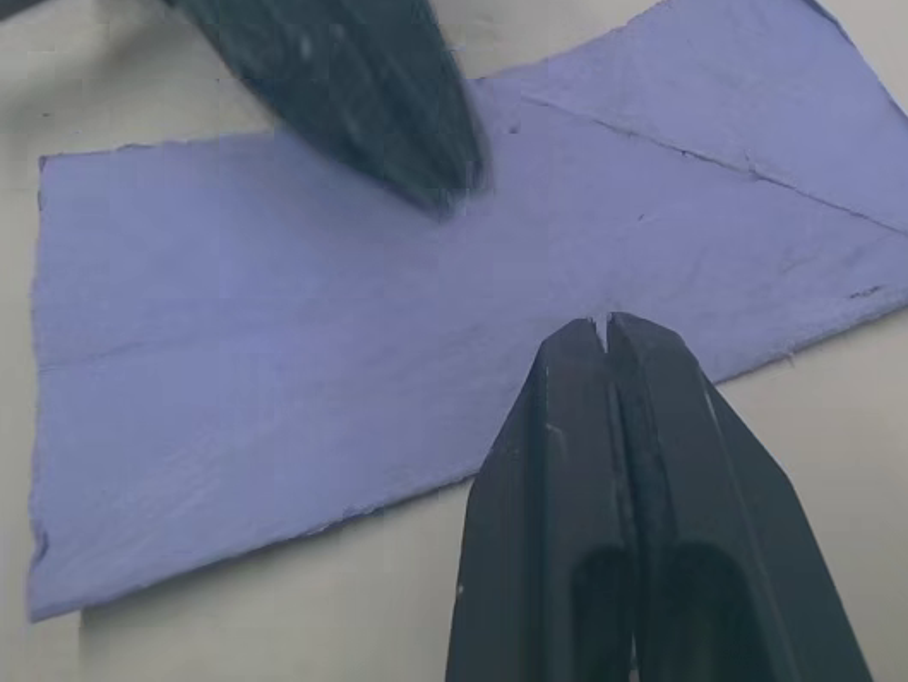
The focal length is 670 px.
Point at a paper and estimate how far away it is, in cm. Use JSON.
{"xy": [280, 355], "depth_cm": 9.8}
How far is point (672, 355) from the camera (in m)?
0.076
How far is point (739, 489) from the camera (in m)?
0.062
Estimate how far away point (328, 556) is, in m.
0.086
